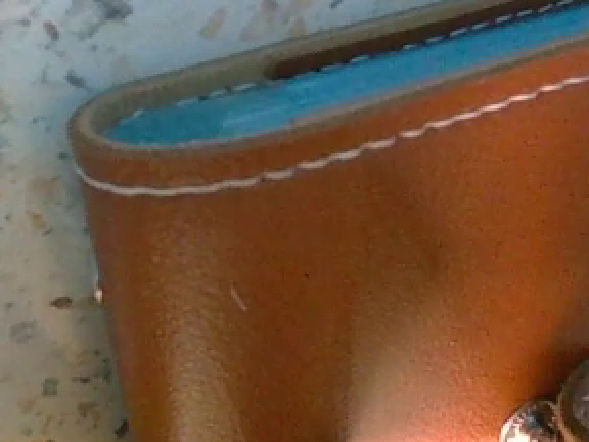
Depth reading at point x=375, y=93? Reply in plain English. The distance from the camera to point x=375, y=93 comes out to 2.7 inches.
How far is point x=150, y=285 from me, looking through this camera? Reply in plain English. Along the camera's viewing axis, point x=150, y=285 is 2.6 inches out.
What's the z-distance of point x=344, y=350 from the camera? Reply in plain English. Measured from the camera, point x=344, y=350 is 3.0 inches away.
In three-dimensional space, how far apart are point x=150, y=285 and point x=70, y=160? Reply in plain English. Point x=70, y=160 lies at a distance from point x=150, y=285 of about 0.6 inches.
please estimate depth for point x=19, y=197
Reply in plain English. Point x=19, y=197 has a depth from the camera of 2.7 inches.
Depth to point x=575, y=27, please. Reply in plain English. The camera is separated from point x=575, y=27 by 3.2 inches.
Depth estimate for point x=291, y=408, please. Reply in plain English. The image puts point x=291, y=408 at a depth of 3.1 inches.
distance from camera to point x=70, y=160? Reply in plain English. The camera sees point x=70, y=160 at a depth of 2.8 inches.
